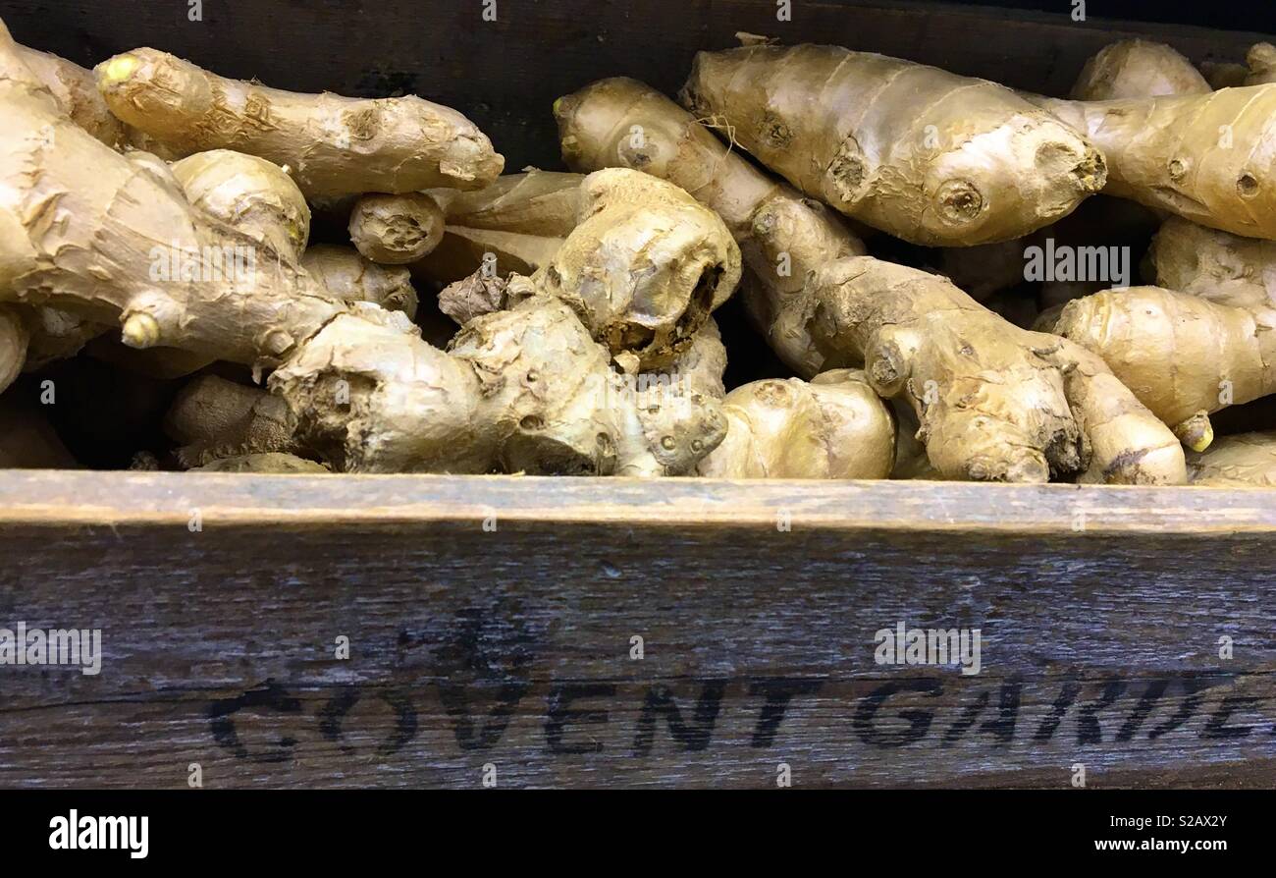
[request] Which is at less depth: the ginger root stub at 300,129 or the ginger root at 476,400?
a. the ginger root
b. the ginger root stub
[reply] a.
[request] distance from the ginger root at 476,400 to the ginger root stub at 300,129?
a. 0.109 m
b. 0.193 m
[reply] a.
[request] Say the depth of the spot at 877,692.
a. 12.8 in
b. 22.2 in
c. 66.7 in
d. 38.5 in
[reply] a.
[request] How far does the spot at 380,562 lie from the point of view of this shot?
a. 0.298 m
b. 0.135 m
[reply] a.
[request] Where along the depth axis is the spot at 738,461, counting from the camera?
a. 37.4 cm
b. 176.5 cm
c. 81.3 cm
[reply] a.
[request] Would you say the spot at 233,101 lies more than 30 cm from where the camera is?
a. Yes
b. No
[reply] a.
